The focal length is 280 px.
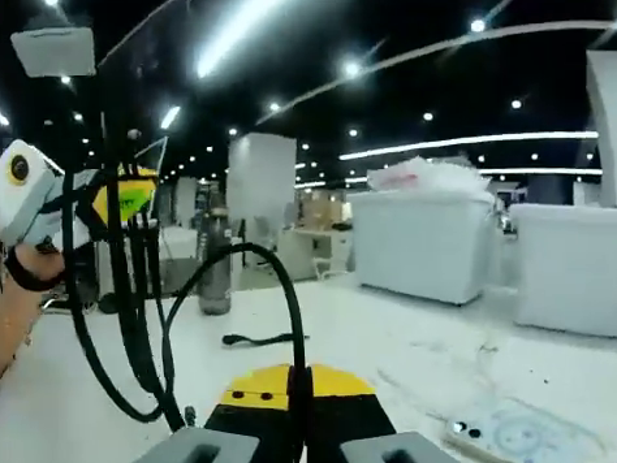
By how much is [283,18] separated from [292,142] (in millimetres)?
3332

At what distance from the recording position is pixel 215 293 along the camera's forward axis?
1.741 ft

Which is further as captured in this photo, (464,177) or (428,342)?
(464,177)

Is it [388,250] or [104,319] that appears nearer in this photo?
[104,319]

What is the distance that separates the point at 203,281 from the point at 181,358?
0.209 meters

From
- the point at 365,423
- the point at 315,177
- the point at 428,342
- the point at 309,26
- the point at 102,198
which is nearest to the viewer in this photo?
the point at 365,423

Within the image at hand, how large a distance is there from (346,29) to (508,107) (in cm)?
290.7

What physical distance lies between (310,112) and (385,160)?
1.888m

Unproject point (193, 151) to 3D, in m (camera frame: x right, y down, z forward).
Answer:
(-2.485, -1.731, 5.402)

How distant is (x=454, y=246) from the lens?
23.06 inches

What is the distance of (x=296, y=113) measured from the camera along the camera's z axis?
4.776 metres

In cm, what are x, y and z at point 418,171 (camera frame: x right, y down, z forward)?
(27.8, -15.3, 64.5)

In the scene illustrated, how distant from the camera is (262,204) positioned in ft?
17.012

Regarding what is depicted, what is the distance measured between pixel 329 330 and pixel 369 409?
0.434m

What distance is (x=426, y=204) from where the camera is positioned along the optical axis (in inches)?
24.76

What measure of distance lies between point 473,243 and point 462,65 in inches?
132.58

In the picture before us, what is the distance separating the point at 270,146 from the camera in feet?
17.519

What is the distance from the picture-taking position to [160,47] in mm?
597

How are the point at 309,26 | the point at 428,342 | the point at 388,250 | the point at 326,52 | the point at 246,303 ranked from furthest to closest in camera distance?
the point at 326,52 → the point at 309,26 → the point at 388,250 → the point at 246,303 → the point at 428,342

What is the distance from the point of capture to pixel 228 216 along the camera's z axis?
54.9cm

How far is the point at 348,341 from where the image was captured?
0.439m

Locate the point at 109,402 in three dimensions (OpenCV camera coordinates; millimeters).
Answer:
(-219, 189, 199)

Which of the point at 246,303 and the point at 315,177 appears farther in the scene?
the point at 315,177
